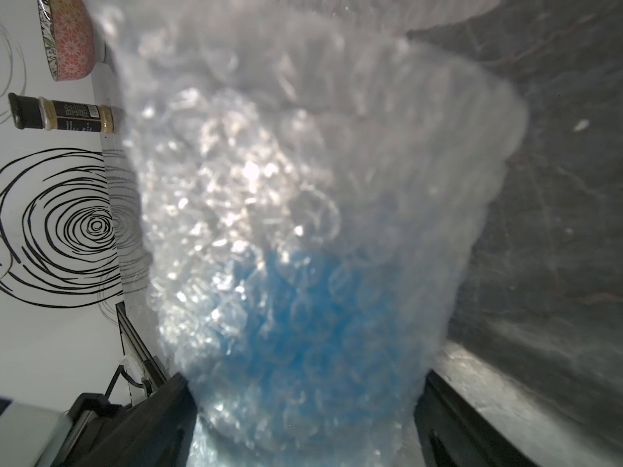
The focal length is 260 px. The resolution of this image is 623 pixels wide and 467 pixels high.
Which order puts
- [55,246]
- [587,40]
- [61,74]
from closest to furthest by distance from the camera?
1. [587,40]
2. [61,74]
3. [55,246]

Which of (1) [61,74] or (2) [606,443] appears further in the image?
(1) [61,74]

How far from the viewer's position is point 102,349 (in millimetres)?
616

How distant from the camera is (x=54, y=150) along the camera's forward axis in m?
0.475

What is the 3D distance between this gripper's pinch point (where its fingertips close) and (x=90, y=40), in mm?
476

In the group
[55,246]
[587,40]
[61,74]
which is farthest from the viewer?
[55,246]

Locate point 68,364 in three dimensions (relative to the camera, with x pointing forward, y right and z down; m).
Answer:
(0.574, -0.551, 0.276)

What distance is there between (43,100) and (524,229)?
521 mm

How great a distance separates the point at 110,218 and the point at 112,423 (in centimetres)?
49.0

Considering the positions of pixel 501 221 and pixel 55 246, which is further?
pixel 55 246

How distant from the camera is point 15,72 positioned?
1.387 ft

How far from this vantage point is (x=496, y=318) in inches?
3.82

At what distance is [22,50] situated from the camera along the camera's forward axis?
1.390ft

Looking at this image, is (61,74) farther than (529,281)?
Yes

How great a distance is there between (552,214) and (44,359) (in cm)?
83.2

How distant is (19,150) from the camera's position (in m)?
0.444

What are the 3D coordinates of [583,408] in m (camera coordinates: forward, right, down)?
(0.086, 0.086, 0.052)

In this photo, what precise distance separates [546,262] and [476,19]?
2.99 inches

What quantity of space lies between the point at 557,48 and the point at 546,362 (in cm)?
9.1

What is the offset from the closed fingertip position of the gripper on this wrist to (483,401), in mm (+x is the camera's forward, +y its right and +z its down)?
(9, 70, 11)

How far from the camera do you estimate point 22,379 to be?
1.715ft

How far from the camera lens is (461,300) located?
104mm

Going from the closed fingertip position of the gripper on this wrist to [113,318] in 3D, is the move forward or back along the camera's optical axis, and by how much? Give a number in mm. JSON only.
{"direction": "forward", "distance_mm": 520}

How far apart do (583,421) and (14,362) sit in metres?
0.826

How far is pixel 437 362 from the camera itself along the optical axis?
4.52 inches

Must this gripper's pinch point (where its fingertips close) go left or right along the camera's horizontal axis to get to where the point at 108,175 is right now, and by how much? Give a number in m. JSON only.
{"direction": "left", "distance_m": 0.371}

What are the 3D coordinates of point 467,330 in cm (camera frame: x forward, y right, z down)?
(10.4, 6.1, 3.5)
